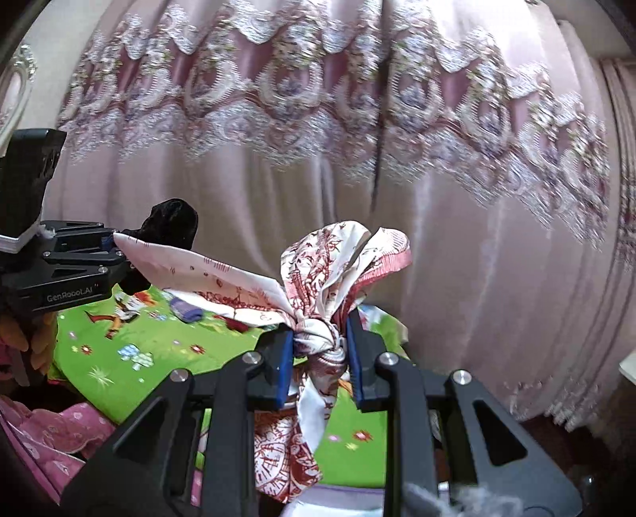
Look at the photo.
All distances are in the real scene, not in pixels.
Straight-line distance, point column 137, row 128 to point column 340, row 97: 69 centimeters.
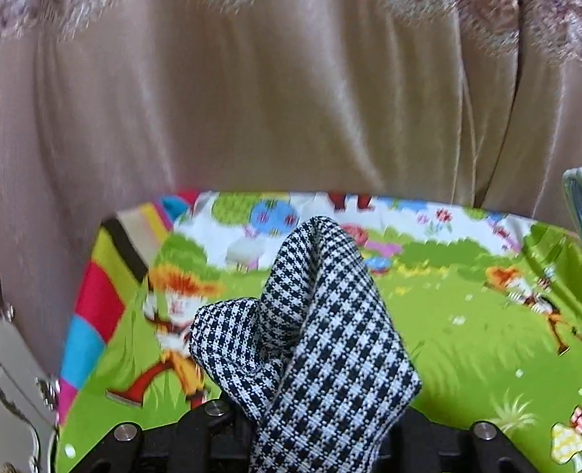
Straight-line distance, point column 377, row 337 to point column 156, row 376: 31 centimeters.
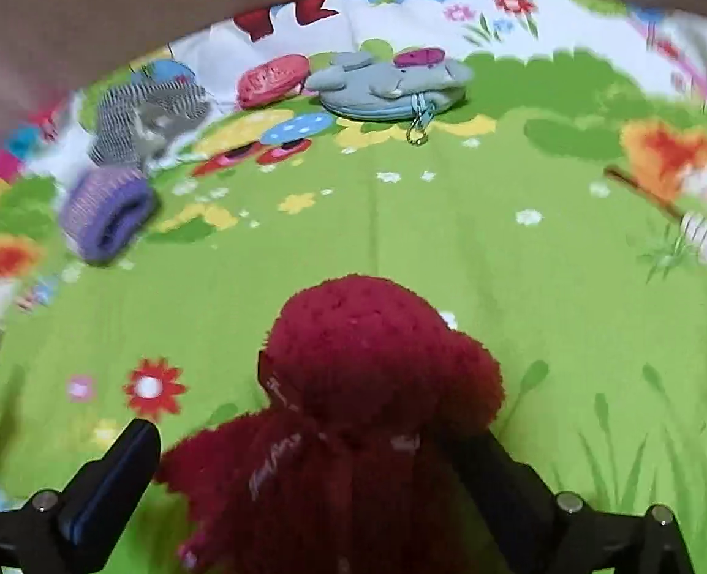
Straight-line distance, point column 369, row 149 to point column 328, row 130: 5 centimeters.
